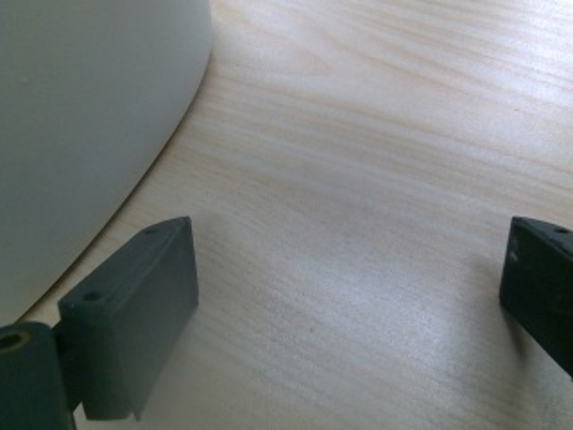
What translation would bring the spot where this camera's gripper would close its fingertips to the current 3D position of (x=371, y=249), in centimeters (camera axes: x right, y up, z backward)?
(1.0, -0.5, -1.0)

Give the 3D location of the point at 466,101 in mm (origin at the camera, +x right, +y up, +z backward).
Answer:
(69, 44, -144)

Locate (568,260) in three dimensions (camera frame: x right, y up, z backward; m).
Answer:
(0.054, -0.009, -0.070)

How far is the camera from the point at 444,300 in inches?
4.47

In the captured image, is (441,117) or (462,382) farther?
(441,117)

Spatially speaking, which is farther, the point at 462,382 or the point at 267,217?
the point at 267,217

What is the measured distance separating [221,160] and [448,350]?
0.320 feet

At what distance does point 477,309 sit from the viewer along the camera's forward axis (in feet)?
0.365

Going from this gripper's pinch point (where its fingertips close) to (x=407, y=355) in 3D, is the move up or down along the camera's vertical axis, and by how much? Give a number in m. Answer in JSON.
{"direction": "down", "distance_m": 0.033}

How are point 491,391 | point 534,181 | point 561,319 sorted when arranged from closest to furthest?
point 561,319, point 491,391, point 534,181

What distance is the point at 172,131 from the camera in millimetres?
153

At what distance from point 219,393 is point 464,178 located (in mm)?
104

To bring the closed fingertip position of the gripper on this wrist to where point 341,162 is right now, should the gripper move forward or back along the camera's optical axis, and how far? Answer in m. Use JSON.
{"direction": "forward", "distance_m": 0.025}

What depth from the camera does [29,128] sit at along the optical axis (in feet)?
0.332

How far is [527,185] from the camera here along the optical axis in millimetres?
127

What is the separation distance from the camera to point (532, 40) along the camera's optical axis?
0.511ft

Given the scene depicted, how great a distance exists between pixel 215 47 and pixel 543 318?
0.157 meters

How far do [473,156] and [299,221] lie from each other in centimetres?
6.7

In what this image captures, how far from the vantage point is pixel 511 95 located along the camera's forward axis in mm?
144

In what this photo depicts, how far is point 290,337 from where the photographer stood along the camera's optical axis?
0.113 m

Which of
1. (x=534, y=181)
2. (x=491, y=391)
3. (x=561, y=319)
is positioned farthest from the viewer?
(x=534, y=181)

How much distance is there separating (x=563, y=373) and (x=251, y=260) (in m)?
0.087

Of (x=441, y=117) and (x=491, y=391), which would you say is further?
(x=441, y=117)

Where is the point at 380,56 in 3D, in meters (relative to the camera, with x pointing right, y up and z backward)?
(0.039, 0.065, -0.156)

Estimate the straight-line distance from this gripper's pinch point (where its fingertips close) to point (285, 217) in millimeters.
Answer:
25

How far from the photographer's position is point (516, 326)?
0.344ft
